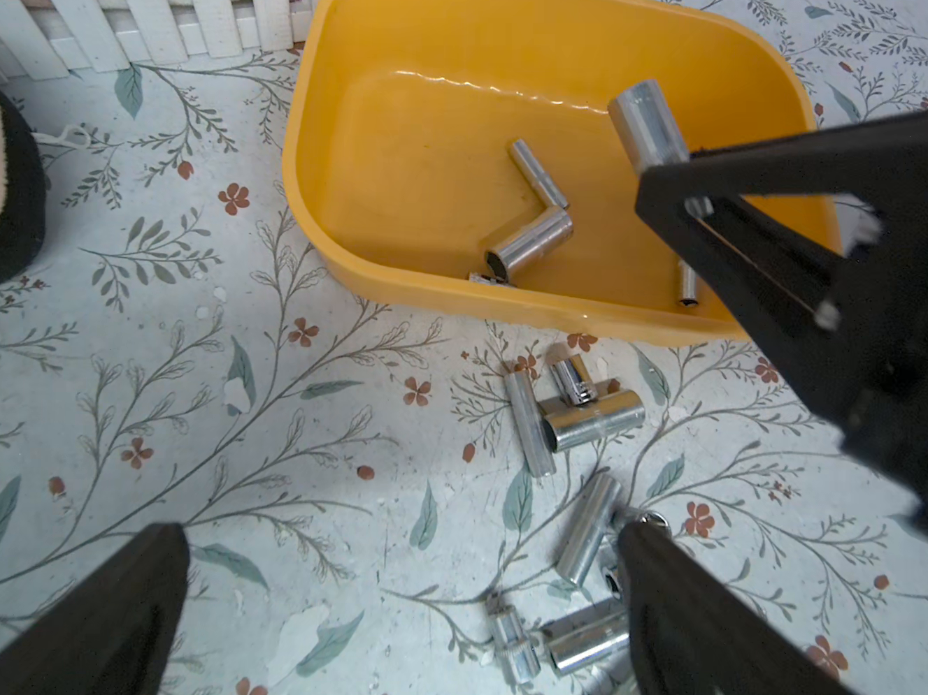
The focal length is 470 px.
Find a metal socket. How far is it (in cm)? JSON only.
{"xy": [549, 228], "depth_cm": 25.2}
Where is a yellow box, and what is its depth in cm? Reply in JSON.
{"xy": [455, 56], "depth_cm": 27.3}
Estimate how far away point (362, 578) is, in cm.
20.1
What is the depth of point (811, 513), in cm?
23.0
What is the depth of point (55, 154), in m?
0.248
